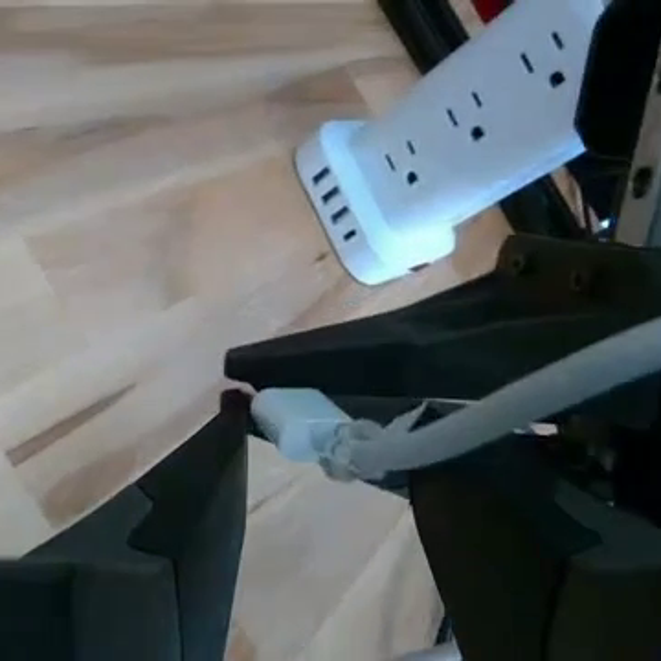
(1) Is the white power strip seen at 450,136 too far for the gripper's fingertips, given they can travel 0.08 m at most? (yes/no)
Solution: yes
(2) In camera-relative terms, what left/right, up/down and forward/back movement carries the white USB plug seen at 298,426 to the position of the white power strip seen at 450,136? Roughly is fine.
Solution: right: 0.07 m, up: 0.10 m, forward: 0.16 m
